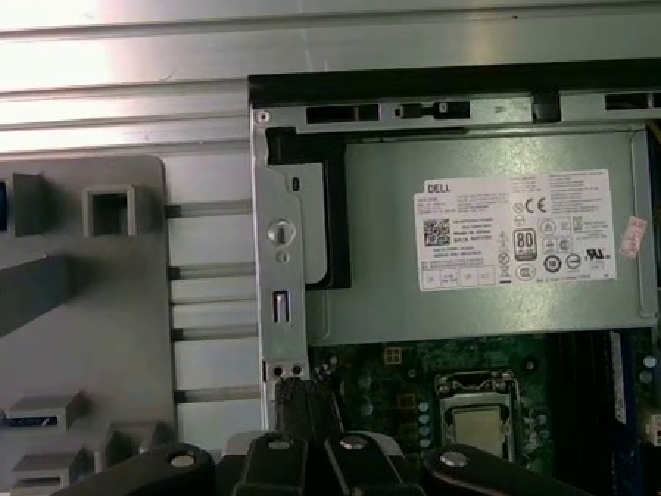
Operator: The label at x=520, y=230 length? Answer in a sentence.
Robot: The real-world length of the label at x=520, y=230 comes to approximately 3.0 inches.
Operator: Can I get the width of the label at x=520, y=230? Answer in a sentence.
Robot: Measured across, the label at x=520, y=230 comes to 1.6 inches.
